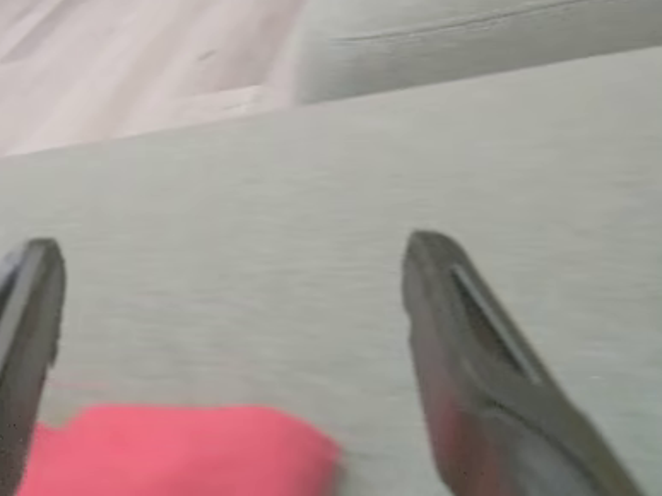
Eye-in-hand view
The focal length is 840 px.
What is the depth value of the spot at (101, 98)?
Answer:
~1.404 m
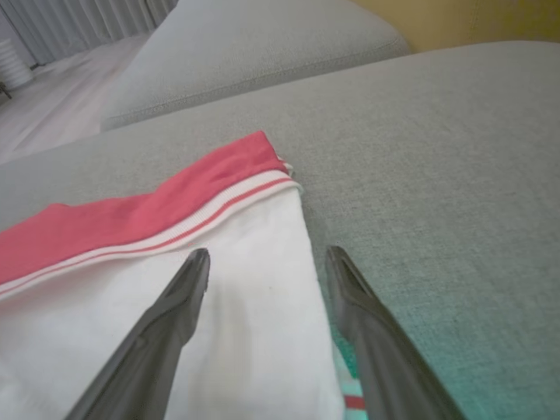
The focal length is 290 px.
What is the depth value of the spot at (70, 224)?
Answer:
~0.160 m
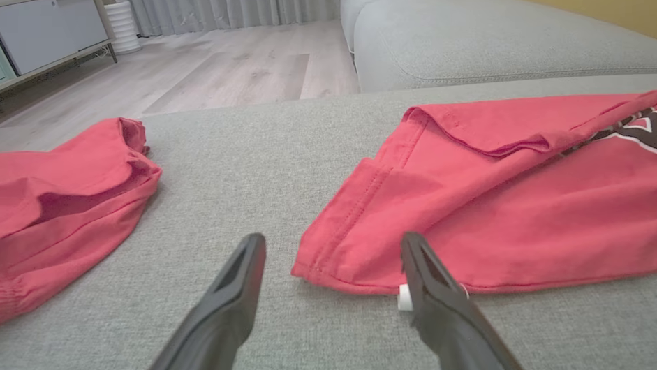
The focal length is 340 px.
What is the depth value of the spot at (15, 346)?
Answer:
~0.155 m
